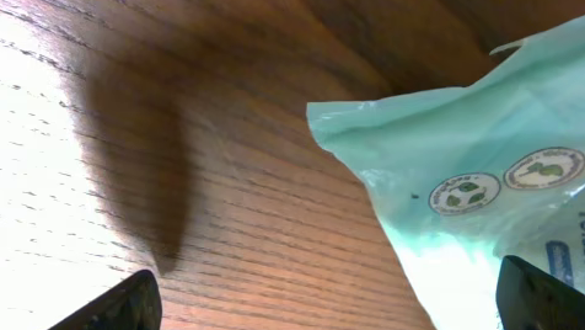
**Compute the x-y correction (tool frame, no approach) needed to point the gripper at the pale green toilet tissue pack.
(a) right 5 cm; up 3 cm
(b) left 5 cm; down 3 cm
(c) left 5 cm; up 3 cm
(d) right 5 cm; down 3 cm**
(a) right 5 cm; up 3 cm

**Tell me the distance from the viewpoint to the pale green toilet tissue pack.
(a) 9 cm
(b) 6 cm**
(a) 9 cm

